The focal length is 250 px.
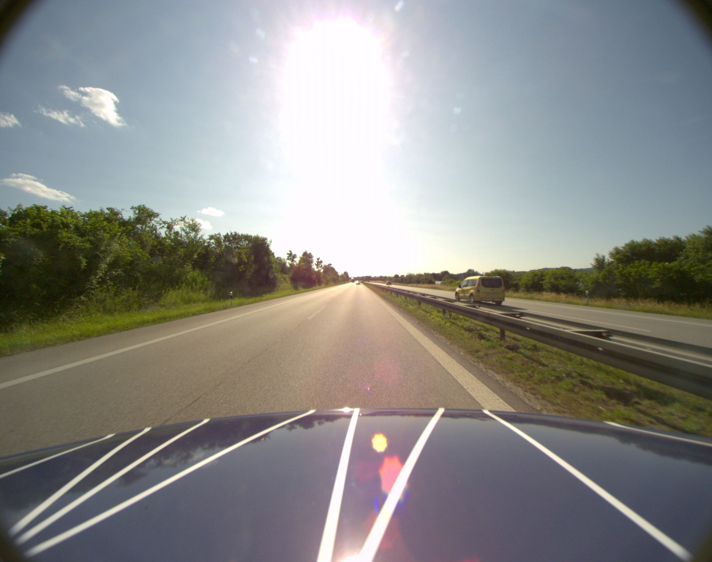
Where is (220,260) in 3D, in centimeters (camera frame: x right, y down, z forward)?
(-1599, -267, 2922)

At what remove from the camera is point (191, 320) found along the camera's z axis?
11800 mm

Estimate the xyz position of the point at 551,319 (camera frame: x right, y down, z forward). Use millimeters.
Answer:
(8146, 1501, 10472)

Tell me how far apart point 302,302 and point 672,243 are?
345 feet

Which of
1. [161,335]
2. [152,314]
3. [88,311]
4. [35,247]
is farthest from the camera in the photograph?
[152,314]

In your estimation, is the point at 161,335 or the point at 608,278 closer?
the point at 161,335

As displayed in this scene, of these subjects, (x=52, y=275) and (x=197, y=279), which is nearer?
(x=52, y=275)

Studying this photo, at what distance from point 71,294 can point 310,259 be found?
52.0m

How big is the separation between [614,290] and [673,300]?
4332 mm

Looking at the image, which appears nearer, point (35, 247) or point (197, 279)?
point (35, 247)

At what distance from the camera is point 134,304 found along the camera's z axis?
1339 centimetres

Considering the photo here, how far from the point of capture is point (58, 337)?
29.2 feet

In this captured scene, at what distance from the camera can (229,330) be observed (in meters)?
9.00

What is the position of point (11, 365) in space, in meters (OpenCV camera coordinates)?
(-7.80, 1.84, 5.64)

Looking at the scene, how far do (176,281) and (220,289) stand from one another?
4520 millimetres

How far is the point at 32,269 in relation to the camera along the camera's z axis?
9429 mm

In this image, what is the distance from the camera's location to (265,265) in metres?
31.1

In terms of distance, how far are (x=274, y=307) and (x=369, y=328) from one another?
32.8 feet

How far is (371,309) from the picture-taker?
46.5ft

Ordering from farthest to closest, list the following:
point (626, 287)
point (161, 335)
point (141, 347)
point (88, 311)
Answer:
point (626, 287)
point (88, 311)
point (161, 335)
point (141, 347)

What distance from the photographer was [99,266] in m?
11.5

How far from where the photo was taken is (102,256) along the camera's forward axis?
466 inches

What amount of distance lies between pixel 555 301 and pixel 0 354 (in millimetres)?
28327
